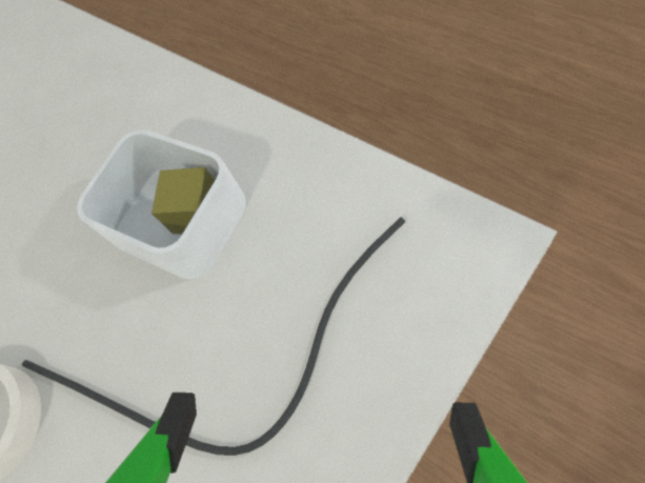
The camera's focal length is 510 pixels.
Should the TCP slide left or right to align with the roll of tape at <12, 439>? left
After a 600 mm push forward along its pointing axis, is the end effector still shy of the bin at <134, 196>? no
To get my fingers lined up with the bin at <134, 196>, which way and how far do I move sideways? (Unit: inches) left 7.2 in
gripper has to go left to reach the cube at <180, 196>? yes
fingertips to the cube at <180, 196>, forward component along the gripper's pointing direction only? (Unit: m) 0.263 m
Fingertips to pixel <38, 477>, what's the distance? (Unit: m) 0.332 m
